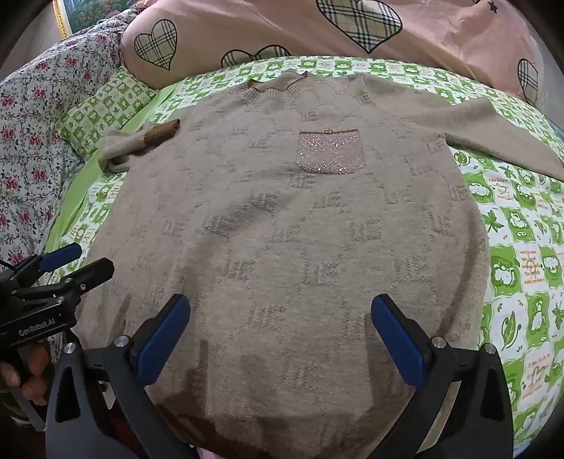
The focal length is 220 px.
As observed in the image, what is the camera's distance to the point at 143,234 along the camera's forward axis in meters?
0.22

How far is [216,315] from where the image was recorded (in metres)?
0.15

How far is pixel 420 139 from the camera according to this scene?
20.0 centimetres

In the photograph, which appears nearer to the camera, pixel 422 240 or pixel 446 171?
pixel 422 240

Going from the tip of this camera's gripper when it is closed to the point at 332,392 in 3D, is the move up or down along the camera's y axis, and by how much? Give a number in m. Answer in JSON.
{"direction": "down", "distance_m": 0.057}

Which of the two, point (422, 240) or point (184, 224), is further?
point (184, 224)

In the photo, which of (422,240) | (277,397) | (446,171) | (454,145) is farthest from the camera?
(454,145)

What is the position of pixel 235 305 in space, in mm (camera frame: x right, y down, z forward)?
(-33, 52, 155)

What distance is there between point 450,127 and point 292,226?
25.5cm

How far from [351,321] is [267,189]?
148 mm

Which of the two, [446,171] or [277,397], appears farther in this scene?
[446,171]

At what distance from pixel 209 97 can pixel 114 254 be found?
1.151 ft

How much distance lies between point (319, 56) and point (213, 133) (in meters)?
0.34

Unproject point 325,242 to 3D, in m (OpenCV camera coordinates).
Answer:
(0.036, 0.006, 0.167)

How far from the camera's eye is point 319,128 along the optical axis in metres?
0.27

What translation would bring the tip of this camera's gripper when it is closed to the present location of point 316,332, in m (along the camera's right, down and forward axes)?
(0.022, 0.026, 0.000)

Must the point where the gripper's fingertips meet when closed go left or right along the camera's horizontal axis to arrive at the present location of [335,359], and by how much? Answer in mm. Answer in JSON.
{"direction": "right", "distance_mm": 33}

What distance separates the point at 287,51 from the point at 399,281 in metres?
0.57

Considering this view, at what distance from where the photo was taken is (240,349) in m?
0.13

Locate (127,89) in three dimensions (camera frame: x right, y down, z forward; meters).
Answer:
(-0.513, -0.489, 0.473)

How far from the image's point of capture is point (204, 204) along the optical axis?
0.22 metres

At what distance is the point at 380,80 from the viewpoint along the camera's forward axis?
271mm

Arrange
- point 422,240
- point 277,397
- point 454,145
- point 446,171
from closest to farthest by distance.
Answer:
1. point 277,397
2. point 422,240
3. point 446,171
4. point 454,145

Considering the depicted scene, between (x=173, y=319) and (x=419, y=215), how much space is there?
183 millimetres

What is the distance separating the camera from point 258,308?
15.0cm

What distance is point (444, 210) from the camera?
14.2 centimetres

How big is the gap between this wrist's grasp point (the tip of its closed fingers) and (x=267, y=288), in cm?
3.1
